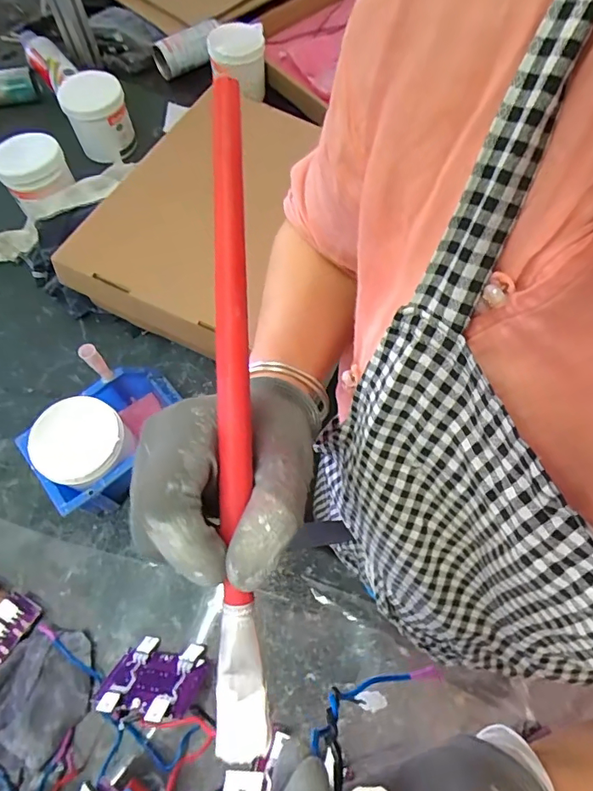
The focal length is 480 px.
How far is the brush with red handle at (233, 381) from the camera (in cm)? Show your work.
Opposite edges: (238, 87), (238, 766)
Actual span ≈ 28.5 cm
Span in the image = 766 - 87 = 679 px
Depth = focal length * actual span / span in the image = 480 * 28.5 / 679 = 20.1 cm
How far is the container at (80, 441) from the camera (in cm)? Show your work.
Opposite edges: (27, 441), (133, 441)
Actual span ≈ 11.5 cm
Span in the image = 133 - 27 = 106 px
Depth = focal length * actual span / span in the image = 480 * 11.5 / 106 = 52.1 cm
